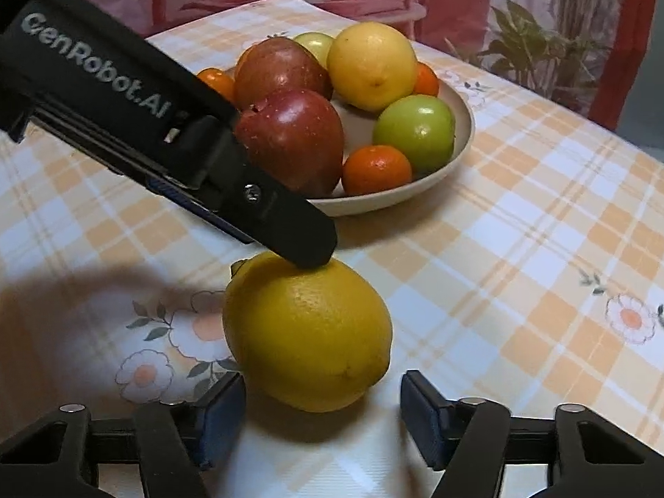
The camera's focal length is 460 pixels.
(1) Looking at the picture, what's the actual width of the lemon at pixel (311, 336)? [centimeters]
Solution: My estimate is 5.2 cm.
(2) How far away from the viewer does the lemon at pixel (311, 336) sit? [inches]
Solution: That's 4.8 in.
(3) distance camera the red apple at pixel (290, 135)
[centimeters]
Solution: That's 20.4 cm.
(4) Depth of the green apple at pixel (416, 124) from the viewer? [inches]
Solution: The green apple at pixel (416, 124) sits about 9.3 in away.
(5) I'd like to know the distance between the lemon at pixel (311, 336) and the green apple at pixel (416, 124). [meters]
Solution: Roughly 0.159 m in a straight line.
